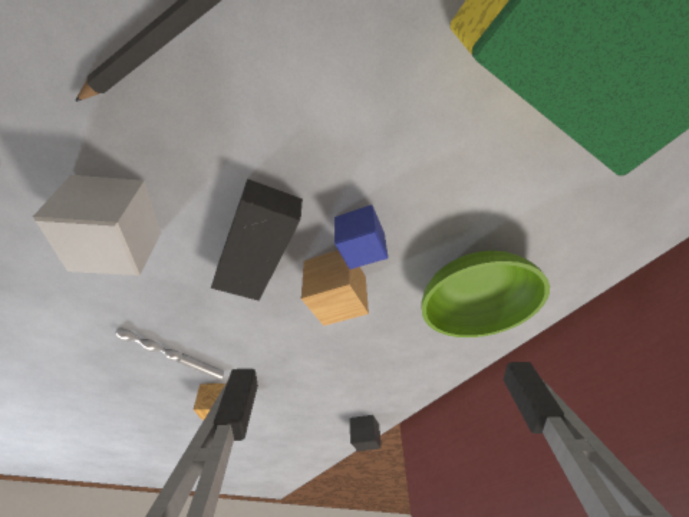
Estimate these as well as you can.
Please compare the block located at (333, 289) and the pencil located at (144, 45) and say which is nearer to the camera. Answer in a sentence.
The pencil is nearer the lens.
Give me the range from the camera to the cube located at (361, 237). Tell me briefly.
About 197 millimetres.
Let me know the depth of pixel (144, 20). Answer in a sentence.
It's about 144 millimetres away.
camera to the bowl located at (484, 295) distance pls
Answer in a sentence.
The camera is 267 millimetres from the bowl located at (484, 295).
is the sponge located at (623, 63) more distant from the lens than pixel (419, 362)
No.
